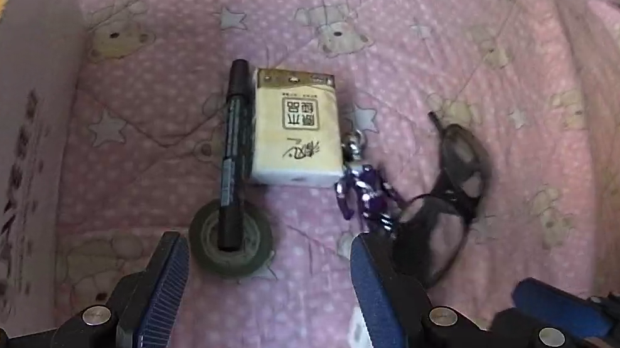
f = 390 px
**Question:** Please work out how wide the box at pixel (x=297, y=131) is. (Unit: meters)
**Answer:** My estimate is 0.053 meters.

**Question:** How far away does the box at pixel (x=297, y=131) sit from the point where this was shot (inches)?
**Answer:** Approximately 9.3 inches.

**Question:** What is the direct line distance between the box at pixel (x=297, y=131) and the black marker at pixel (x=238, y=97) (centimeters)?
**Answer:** About 4.6 centimeters, straight-line.

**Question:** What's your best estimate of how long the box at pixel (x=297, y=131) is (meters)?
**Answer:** Around 0.075 meters long.

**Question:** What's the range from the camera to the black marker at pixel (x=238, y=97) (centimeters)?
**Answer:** Maybe 25.2 centimeters.

